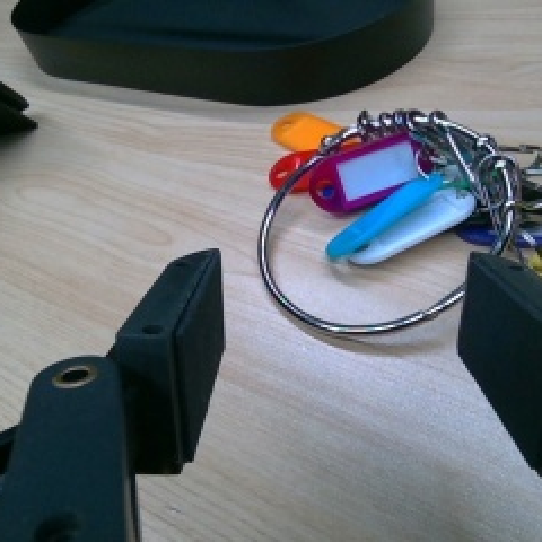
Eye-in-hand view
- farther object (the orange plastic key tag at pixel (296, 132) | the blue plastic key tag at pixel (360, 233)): orange plastic key tag
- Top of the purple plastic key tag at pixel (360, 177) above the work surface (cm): 2
